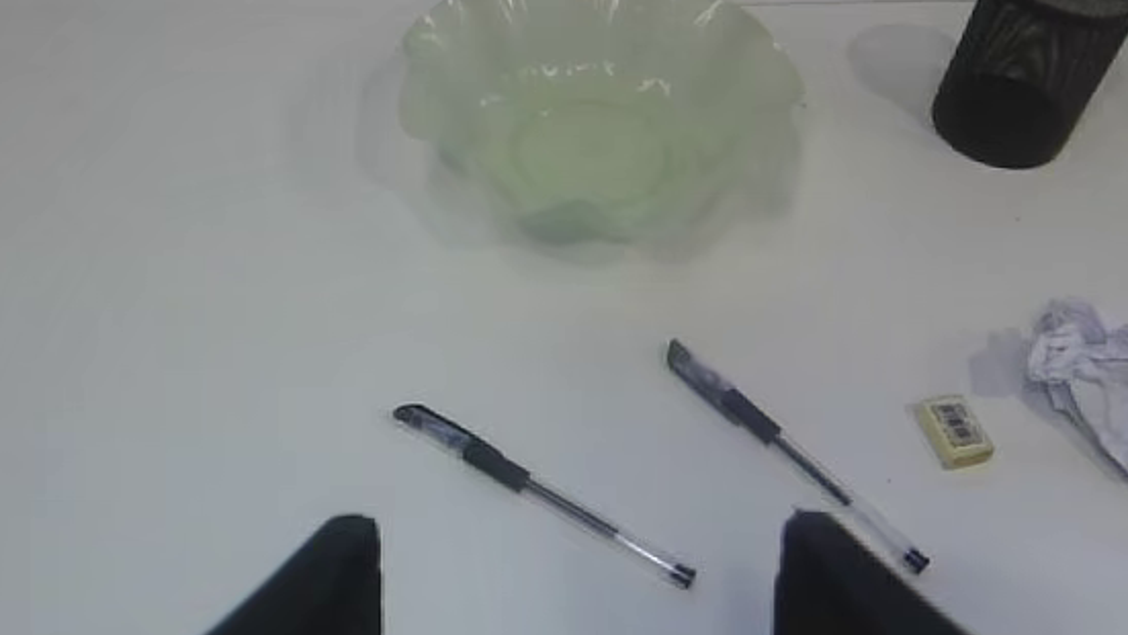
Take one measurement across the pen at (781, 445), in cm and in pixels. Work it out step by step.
Actual span ≈ 14.7 cm
Opposite edges: (667, 349), (924, 566)
Span in the image = √((924 − 667)² + (566 − 349)²) = 336 px
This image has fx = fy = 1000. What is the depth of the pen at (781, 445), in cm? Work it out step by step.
Depth = focal length × actual span ÷ span in the image = 1000 × 14.7 ÷ 336 = 43.8 cm
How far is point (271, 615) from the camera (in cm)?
9.3
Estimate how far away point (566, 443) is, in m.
0.46
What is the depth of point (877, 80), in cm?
63.7
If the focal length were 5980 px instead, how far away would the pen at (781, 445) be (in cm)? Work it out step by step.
Depth = focal length × actual span ÷ span in the image = 5980 × 14.7 ÷ 336 = 261.6 cm
